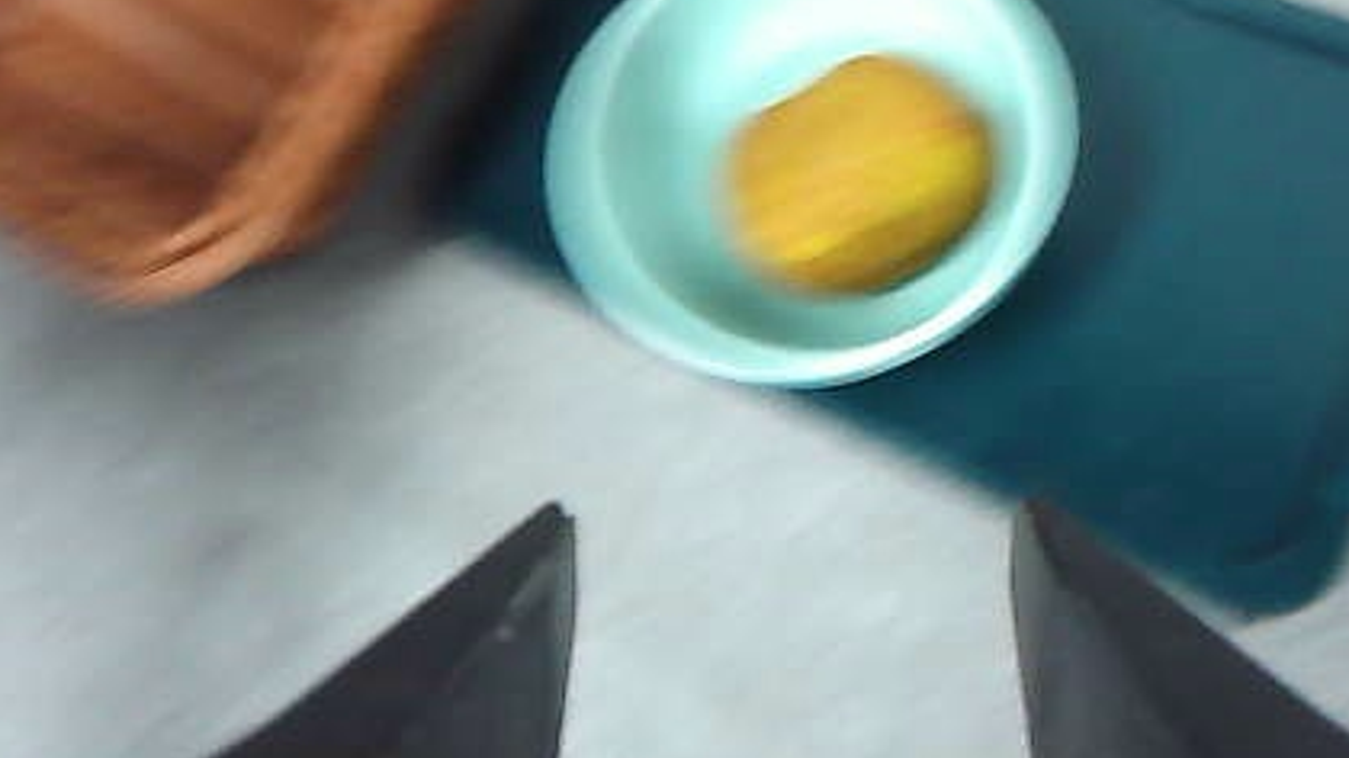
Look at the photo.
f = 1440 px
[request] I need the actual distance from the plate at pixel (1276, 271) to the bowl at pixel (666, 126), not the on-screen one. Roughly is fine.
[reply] 16 centimeters.
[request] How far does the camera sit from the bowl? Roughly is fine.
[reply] 38 centimeters.
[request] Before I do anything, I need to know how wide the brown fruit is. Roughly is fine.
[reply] 7 centimeters.
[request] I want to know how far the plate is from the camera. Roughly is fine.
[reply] 37 centimeters.
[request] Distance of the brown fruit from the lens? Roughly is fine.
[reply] 35 centimeters.
